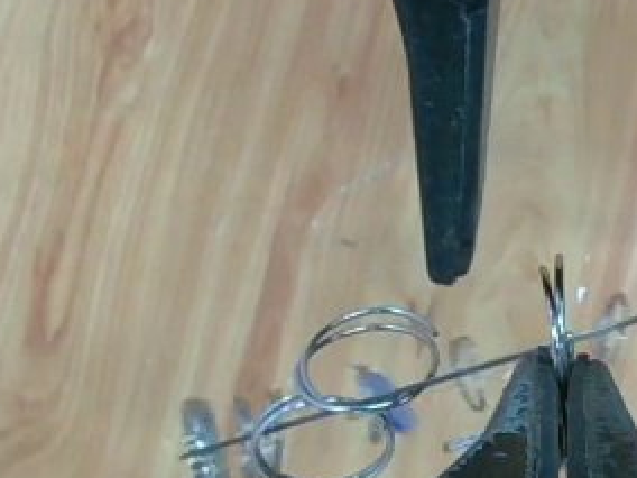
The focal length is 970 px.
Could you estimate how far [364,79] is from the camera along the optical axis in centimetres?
44.4

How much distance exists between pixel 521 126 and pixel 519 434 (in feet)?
1.093

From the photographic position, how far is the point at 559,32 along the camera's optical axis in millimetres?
426

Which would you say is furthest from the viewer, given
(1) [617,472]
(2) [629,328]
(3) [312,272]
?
(3) [312,272]

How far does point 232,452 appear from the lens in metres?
0.432

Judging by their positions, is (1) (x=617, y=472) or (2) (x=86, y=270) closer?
(1) (x=617, y=472)

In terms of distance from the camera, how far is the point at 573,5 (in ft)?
1.399

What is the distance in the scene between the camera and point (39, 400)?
455 millimetres

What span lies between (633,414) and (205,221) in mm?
204

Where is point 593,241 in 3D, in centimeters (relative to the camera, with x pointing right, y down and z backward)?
(11.8, 0.1, -40.8)

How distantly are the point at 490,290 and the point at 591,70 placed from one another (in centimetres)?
10.8

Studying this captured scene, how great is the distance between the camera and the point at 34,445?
0.452m

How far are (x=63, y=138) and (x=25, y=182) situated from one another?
0.025 metres

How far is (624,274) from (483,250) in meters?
0.062

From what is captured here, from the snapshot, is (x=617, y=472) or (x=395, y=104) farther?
(x=395, y=104)

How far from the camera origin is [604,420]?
0.354ft

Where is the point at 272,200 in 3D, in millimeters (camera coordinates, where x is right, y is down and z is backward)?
(-17, -17, -445)

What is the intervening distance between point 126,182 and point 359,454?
158 millimetres

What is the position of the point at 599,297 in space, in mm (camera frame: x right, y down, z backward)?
(120, 25, -403)

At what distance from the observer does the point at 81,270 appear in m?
0.460

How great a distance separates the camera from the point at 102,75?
0.473 m

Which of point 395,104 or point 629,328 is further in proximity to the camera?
point 395,104

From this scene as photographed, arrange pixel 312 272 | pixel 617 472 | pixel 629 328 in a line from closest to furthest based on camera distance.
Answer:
1. pixel 617 472
2. pixel 629 328
3. pixel 312 272
